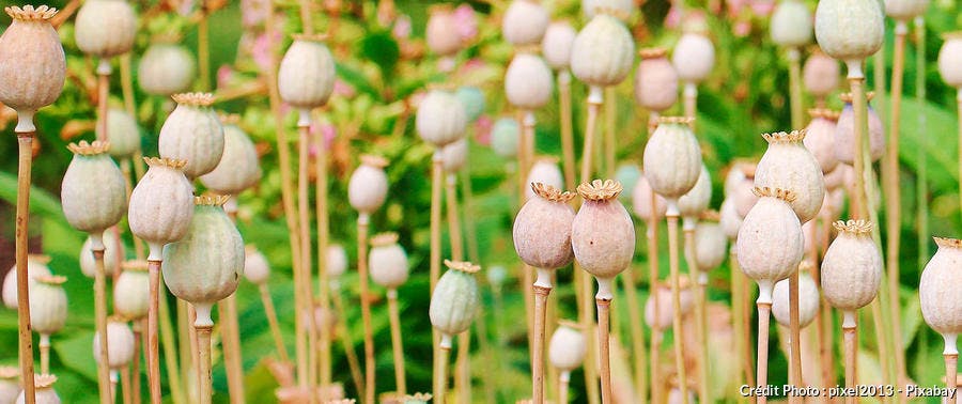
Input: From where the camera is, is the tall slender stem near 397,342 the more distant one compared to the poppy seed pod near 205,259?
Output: yes
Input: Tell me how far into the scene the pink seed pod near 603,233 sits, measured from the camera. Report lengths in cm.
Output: 72.7 cm
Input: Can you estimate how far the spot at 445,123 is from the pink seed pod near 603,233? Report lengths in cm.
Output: 29.6 cm
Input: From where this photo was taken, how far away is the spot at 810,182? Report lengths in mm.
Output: 767 mm
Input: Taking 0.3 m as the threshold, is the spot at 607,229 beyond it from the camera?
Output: yes
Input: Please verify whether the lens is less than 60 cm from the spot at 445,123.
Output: no
